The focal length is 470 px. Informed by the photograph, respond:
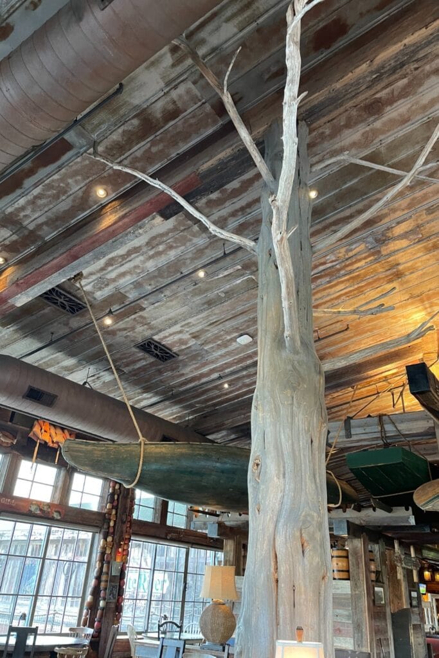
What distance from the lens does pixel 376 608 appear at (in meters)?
7.82

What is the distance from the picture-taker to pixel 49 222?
3.79 m

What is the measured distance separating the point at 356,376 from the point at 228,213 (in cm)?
375

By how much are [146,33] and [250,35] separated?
98 cm

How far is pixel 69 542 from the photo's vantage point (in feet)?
23.4

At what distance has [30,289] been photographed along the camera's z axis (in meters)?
3.95

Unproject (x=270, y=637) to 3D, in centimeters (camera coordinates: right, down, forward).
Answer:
(18, 106, 162)

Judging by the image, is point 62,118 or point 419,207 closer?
point 62,118

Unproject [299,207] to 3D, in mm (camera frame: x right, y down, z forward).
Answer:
(453, -689, 2672)

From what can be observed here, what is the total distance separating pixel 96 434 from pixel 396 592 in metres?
7.56

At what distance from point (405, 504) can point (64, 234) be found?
5.81 m

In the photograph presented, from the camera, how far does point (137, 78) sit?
2.95m

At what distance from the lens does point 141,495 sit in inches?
340

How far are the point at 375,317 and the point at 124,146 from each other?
11.3 feet

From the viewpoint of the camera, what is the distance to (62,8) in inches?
90.8

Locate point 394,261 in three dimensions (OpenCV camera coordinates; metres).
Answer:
(1.71, -0.66, 4.59)

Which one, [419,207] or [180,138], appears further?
[419,207]

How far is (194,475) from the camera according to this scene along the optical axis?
308cm

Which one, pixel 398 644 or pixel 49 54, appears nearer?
pixel 49 54

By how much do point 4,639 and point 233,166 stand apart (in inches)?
252

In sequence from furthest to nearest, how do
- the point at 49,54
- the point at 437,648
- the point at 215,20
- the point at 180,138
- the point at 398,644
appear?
the point at 437,648, the point at 398,644, the point at 180,138, the point at 215,20, the point at 49,54

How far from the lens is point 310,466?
73.6 inches

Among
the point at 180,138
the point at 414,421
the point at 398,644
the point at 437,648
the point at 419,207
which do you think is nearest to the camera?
the point at 180,138
